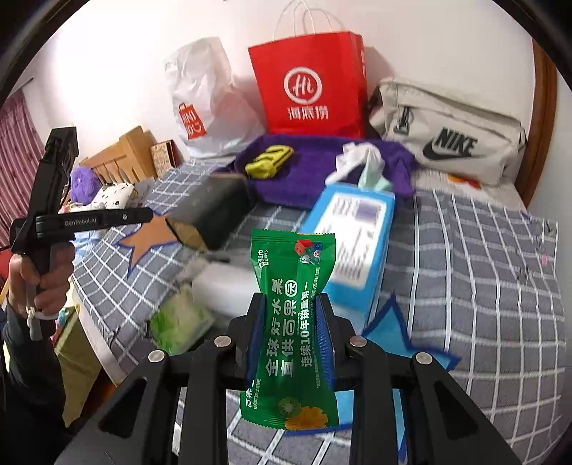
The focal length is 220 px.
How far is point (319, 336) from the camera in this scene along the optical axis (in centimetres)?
9.6

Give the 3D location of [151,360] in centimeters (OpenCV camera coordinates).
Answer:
(-4.9, 4.1, 5.8)

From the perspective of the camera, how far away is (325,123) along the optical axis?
1.392 ft

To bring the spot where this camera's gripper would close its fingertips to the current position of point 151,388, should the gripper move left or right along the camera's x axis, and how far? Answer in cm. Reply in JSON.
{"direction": "left", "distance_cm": 4.3}

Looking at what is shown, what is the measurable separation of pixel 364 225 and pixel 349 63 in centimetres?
33.8

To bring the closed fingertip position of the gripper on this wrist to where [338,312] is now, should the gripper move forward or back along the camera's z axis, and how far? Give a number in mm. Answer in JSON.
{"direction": "forward", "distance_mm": 44}

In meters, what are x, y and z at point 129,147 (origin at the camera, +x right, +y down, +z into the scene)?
(-0.745, -0.442, 0.744)

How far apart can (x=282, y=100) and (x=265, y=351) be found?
0.49 metres

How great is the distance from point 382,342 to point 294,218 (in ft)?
0.69

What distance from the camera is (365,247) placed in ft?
0.65

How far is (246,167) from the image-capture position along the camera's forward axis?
40.1cm

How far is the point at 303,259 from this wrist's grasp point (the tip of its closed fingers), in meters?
0.03

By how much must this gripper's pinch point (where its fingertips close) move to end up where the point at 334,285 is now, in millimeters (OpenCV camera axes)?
(35, -1, 49)

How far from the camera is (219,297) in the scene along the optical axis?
205 millimetres

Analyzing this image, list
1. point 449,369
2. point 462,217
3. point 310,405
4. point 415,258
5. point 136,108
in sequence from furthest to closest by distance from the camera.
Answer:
point 136,108 → point 462,217 → point 415,258 → point 449,369 → point 310,405

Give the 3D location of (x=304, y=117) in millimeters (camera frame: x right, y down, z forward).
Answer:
(30, -281, 432)

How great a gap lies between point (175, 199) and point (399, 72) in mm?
598

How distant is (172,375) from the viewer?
60mm

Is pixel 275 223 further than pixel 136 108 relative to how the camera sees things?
No

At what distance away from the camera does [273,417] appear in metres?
0.08

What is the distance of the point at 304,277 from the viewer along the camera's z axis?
127mm

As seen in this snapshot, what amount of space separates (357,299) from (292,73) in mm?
446

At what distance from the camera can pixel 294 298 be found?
0.398ft

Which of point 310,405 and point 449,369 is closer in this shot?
point 310,405

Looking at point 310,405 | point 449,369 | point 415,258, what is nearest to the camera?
point 310,405

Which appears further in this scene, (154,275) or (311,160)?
(311,160)

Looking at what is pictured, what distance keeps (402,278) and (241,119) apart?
483 millimetres
